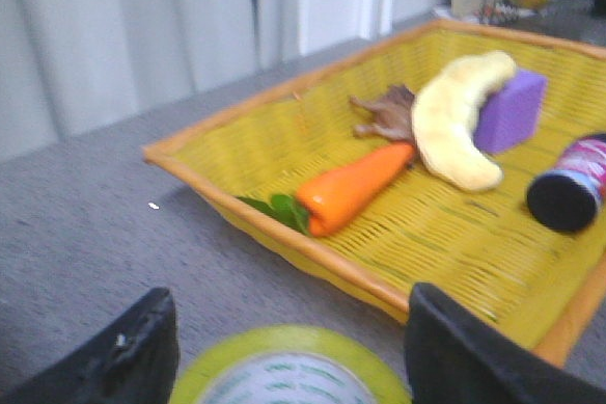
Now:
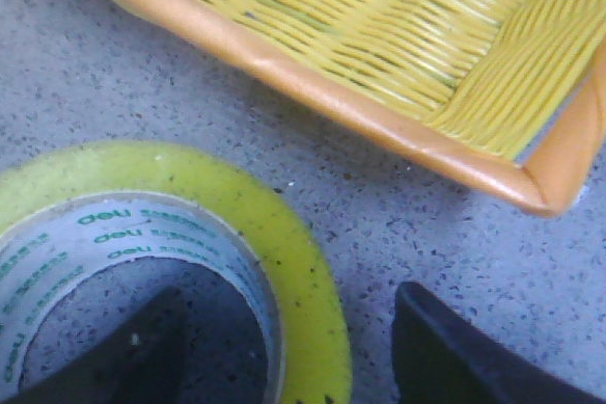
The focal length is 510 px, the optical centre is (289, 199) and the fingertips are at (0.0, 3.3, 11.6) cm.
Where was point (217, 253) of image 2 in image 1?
[340, 402]
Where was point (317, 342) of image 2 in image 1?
out of view
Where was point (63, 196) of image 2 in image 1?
[262, 350]
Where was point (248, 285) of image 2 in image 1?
out of view
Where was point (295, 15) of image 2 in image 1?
[388, 270]
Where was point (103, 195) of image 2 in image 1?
[283, 351]
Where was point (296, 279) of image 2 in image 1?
out of view
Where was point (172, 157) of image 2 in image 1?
[321, 335]
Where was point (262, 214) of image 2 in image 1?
[373, 369]
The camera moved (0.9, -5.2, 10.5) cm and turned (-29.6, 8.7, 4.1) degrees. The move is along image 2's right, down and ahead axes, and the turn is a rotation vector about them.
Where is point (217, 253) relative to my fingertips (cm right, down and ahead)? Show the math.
In image 1: (340, 402)
Lens distortion: small
Without the rotation = (340, 402) rotated by (29.6, -8.7, -4.1) degrees = (264, 127)
Shift in y = 127 - 253 = -126 px
Pixels from centre = 127 - 199 = -72 px
Depth = (focal length · move down - pixels from centre · move ahead) / shift = (510 · (-5.2) - (-72) · 10.5) / (-126) = (-2652 - (-756)) / (-126) = -1896 / (-126) = 15.0 cm
Right of the camera = (x - centre x) · depth / focal length = (217 - 289) · 15.0 / 510 = -2.1 cm
Down from the camera = (y - centre y) · depth / focal length = (253 - 199) · 15.0 / 510 = 1.6 cm
From the fingertips = (right, down, depth) - fingertips = (-2.1, 1.6, 15.0) - (0.0, 3.3, 11.6) = (-2.1, -1.7, 3.4) cm
If I closed now, would that point be between the fingertips? no
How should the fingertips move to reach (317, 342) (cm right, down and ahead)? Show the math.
In image 1: out of view, so can't triangulate
Depth by eye ≈ 11.4 cm
Right of the camera = (x - centre x) · depth / focal length = (317 - 289) · 11.4 / 510 = 0.6 cm
Down from the camera = (y - centre y) · depth / focal length = (342 - 199) · 11.4 / 510 = 3.2 cm
From the fingertips = (right, down, depth) - fingertips = (0.6, 3.2, 11.4) - (0.0, 3.3, 11.6) = (0.6, -0.1, -0.2) cm
If I closed now, would that point be between the fingertips? yes
